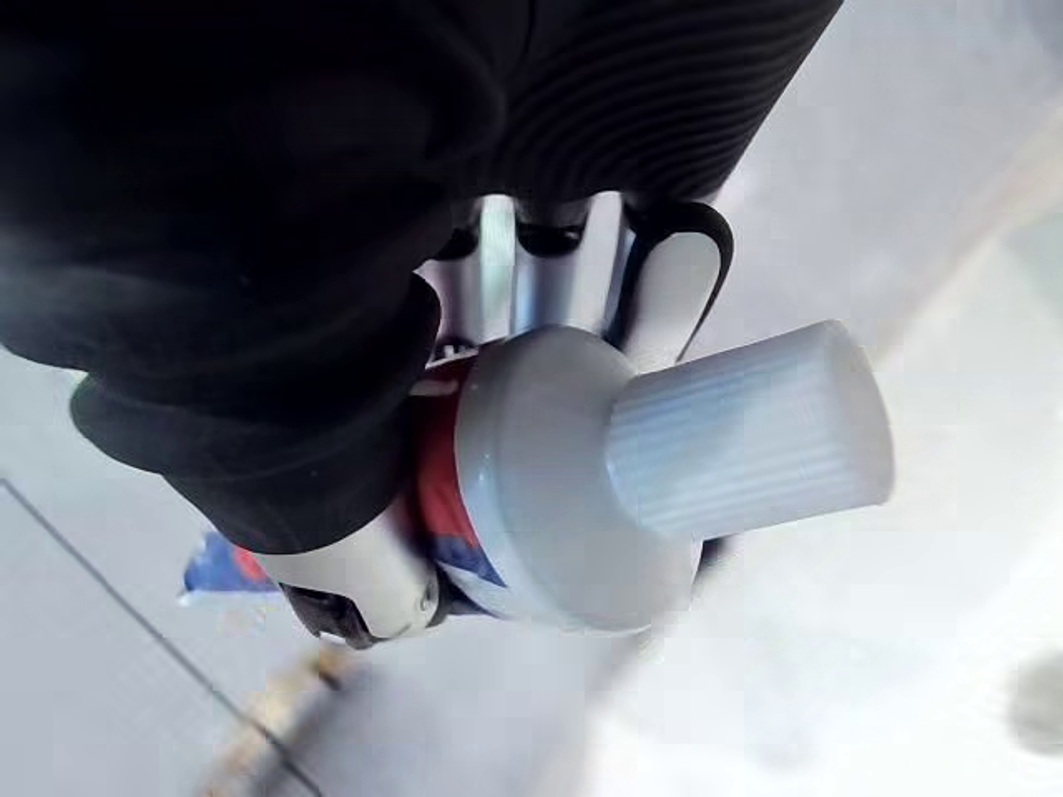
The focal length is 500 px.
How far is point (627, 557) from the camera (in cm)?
8.4
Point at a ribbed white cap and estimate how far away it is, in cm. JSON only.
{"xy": [766, 432], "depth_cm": 7.0}
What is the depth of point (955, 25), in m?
0.377
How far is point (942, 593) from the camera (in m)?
0.292
